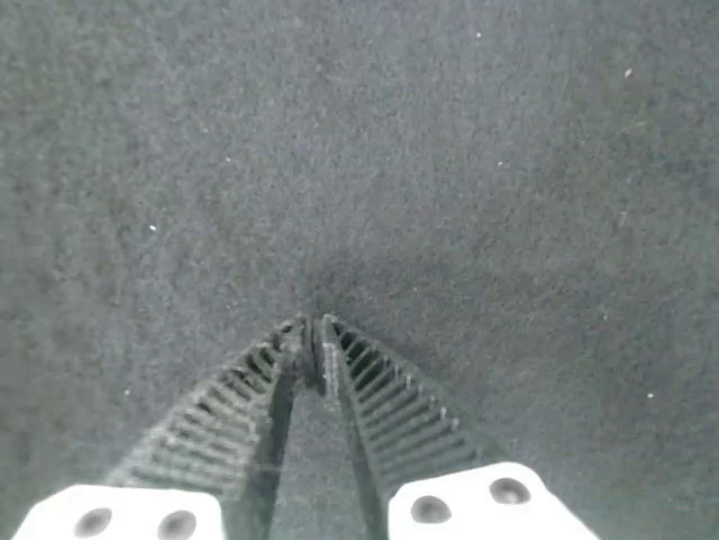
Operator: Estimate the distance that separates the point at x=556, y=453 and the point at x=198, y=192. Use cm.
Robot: ~11.6 cm.
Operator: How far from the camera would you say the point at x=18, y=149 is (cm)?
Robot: ~12.3 cm.
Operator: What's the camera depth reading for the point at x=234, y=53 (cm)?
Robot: ~12.0 cm.
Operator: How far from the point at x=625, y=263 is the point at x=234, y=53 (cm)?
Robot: ~10.9 cm.
